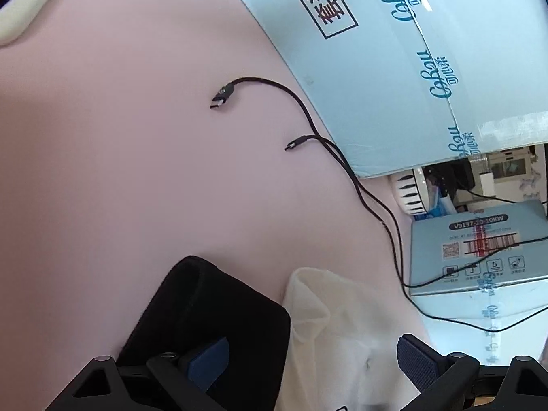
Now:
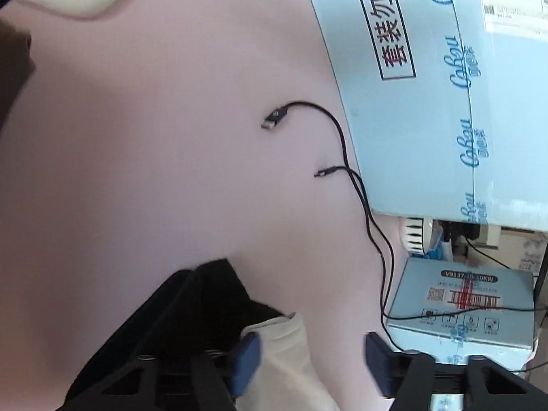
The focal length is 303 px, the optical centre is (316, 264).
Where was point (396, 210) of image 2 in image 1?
[382, 167]
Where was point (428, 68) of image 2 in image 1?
[368, 12]
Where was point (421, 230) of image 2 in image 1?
[416, 188]
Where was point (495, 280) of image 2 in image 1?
[505, 217]
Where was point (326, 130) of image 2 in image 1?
[283, 102]
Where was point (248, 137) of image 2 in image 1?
[197, 119]
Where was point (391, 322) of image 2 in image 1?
[414, 291]
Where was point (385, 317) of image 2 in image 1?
[407, 287]
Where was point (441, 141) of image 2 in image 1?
[405, 82]
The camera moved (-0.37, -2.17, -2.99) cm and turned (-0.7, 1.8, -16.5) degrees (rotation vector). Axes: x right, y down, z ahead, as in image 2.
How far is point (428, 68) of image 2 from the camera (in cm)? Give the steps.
Match in image 1: (368, 12)
Lens distortion: too large to triangulate
Estimated depth ≈ 22.9 cm
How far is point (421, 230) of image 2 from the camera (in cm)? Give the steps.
Match in image 1: (416, 188)
Lens distortion: too large to triangulate
Estimated depth ≈ 50.1 cm
